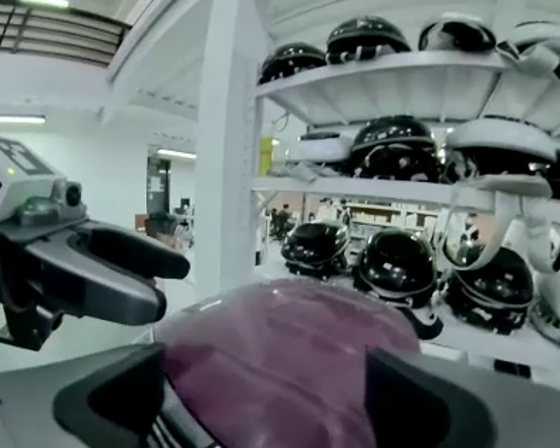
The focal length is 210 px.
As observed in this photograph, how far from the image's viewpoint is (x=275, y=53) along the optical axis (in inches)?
31.22

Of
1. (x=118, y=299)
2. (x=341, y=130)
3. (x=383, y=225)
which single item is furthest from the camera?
(x=383, y=225)

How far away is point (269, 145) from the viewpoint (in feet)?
3.04

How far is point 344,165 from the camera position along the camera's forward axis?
808 mm

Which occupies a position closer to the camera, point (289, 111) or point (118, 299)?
point (118, 299)

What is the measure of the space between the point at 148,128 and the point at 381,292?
4758mm

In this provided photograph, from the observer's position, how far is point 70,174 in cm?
274.9

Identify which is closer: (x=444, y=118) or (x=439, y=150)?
(x=439, y=150)

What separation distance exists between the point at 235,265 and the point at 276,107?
0.96 m

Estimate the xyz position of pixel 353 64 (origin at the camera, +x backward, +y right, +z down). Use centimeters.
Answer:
(-64.1, 25.7, -55.1)

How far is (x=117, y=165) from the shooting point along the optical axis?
11.057 ft

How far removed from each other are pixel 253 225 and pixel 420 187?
0.71 m

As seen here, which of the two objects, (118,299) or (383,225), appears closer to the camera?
(118,299)

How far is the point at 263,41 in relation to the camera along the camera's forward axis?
0.95 m

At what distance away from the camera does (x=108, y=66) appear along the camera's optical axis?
2.02 metres

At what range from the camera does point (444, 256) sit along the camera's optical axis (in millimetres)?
524

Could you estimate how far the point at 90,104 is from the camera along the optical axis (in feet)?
7.50

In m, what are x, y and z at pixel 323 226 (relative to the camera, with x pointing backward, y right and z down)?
(-1.080, 0.220, 0.014)

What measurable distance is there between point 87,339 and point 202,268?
4.383 feet

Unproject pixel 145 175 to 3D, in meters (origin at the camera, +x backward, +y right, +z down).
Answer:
(-3.844, -2.697, -1.017)

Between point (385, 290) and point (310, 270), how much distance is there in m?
0.35

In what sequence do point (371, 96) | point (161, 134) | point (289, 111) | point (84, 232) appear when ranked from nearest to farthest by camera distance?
point (84, 232), point (371, 96), point (289, 111), point (161, 134)

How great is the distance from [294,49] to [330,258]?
939mm
